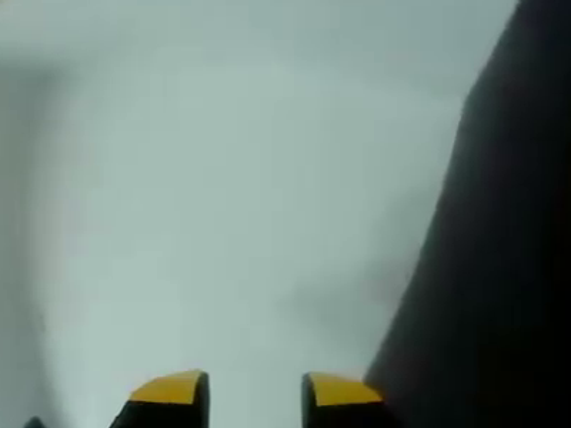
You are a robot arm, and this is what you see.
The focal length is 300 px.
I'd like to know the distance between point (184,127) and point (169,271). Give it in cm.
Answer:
40.3cm
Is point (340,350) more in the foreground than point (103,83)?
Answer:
Yes
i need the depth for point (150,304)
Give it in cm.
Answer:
82.9cm
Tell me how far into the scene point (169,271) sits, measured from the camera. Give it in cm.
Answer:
79.1cm
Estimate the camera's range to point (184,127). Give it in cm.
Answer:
74.5cm
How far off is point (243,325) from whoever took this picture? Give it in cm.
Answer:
71.4cm
